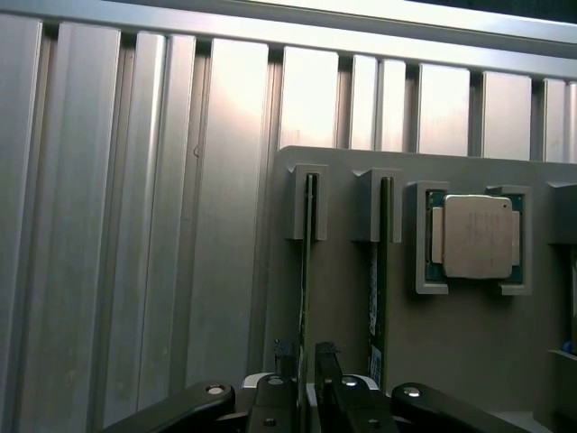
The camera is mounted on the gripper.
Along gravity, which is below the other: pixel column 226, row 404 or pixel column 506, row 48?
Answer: Of pixel column 226, row 404 and pixel column 506, row 48, pixel column 506, row 48 is lower.
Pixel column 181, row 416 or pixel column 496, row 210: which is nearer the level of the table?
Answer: Of pixel column 181, row 416 and pixel column 496, row 210, pixel column 496, row 210 is lower.
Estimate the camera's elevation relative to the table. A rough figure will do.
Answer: The lens's height over the table is 0.19 m.
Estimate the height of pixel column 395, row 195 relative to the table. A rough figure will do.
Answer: Pixel column 395, row 195 is 0.03 m above the table.
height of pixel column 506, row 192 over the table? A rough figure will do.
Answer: Relative to the table, the height of pixel column 506, row 192 is 0.02 m.
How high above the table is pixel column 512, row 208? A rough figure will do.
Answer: Measured up from the table, pixel column 512, row 208 is at 0.02 m.
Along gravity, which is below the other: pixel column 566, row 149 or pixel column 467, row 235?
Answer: The one that's lower is pixel column 566, row 149.
